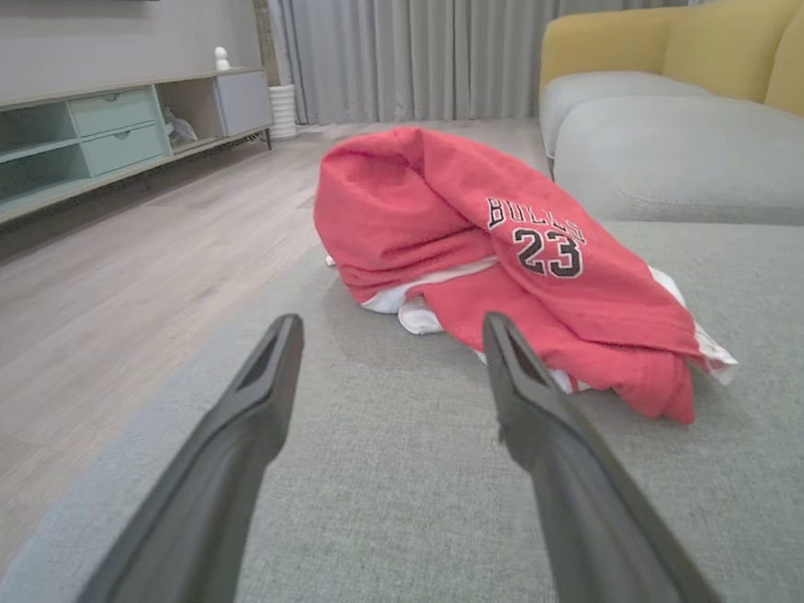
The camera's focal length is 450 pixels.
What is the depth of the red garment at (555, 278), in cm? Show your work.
Actual size ≈ 22.8 cm
Edge pixels: (320, 181), (693, 335)
Apparent size = sqrt((693 - 320)^2 + (335 - 181)^2) = 404 px
Distance = focal length * actual size / apparent size = 450 * 22.8 / 404 = 25.4 cm
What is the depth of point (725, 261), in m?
0.344
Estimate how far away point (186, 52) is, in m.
2.573
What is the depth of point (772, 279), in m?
0.311
